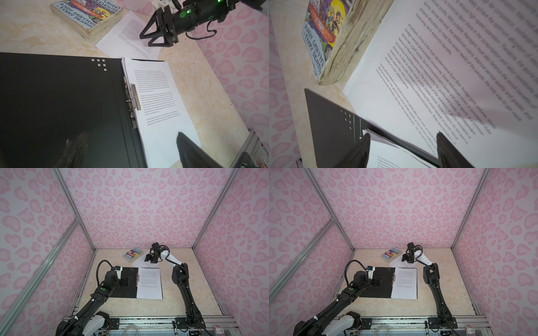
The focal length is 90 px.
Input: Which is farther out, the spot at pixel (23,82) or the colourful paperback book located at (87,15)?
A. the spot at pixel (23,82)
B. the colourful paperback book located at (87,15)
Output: B
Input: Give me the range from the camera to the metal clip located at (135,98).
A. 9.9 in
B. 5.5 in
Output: A
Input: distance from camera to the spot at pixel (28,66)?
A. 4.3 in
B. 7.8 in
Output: B
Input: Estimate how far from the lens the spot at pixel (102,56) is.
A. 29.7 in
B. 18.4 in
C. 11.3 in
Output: C
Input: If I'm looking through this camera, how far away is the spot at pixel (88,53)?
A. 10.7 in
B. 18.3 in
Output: A
